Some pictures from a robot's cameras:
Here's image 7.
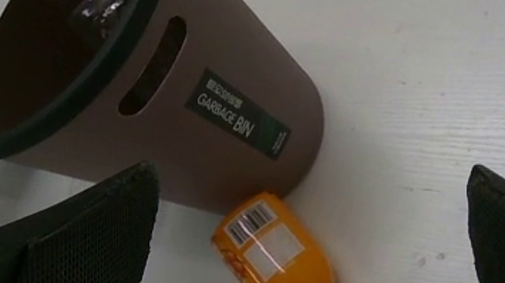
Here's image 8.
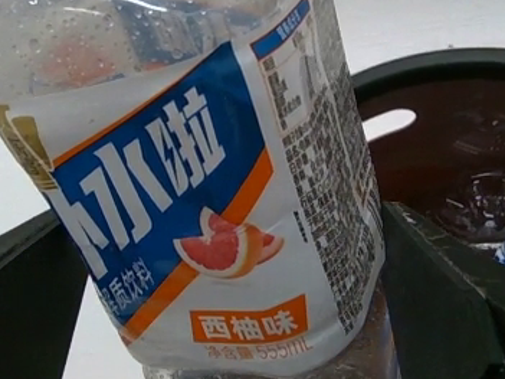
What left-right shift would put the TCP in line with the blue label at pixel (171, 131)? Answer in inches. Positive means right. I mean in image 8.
-0.3
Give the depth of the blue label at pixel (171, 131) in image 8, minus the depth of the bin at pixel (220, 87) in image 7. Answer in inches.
-9.9
